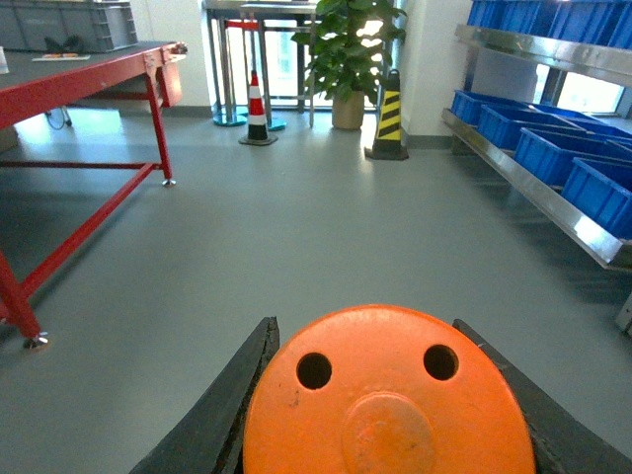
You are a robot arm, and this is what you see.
Between the spot at pixel (569, 53) and the orange cap at pixel (387, 400), the distance is 2199 mm.
The photo places the orange cap at pixel (387, 400) at a depth of 63 mm.
From the lens, the spot at pixel (351, 383) is about 65 mm away.
Measured in 3D, the distance from the spot at pixel (223, 438) to the spot at pixel (298, 360) is 17 mm.
The camera depth at the spot at pixel (569, 53) is 1752 mm.
